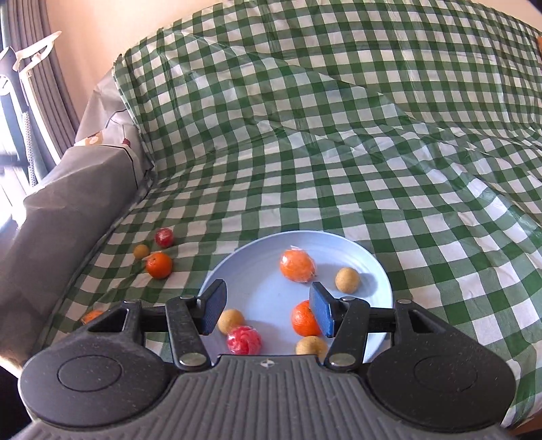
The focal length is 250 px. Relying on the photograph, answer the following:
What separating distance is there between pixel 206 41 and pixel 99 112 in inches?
15.91

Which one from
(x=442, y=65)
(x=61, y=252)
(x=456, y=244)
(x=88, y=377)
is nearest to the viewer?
(x=88, y=377)

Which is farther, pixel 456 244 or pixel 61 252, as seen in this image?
pixel 61 252

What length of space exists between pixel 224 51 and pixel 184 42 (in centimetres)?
12.5

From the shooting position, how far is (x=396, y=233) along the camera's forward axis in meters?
0.313

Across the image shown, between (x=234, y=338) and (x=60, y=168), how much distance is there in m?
0.523

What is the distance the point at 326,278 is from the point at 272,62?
507 millimetres

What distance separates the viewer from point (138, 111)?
1.894ft

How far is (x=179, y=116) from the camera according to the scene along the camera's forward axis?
590mm

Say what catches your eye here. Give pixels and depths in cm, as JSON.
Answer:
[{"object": "light blue plate", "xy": [372, 264], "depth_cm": 25.2}, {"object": "wrapped red fruit", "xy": [243, 340], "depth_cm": 21.2}, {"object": "small tan fruit", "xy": [140, 250], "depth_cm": 37.3}, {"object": "grey covered armrest", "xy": [68, 189], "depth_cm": 36.3}]

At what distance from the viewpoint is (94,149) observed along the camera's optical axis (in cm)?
47.1

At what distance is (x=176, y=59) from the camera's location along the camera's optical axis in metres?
0.533

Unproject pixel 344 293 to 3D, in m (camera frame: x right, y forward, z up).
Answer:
(0.082, 0.255, -0.071)

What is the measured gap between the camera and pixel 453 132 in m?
0.445

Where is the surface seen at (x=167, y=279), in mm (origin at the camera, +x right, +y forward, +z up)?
(-142, 336, -74)

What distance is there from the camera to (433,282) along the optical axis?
237 millimetres

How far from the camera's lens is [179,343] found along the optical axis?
65 mm

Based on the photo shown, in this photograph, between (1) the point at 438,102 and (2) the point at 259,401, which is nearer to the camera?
(2) the point at 259,401
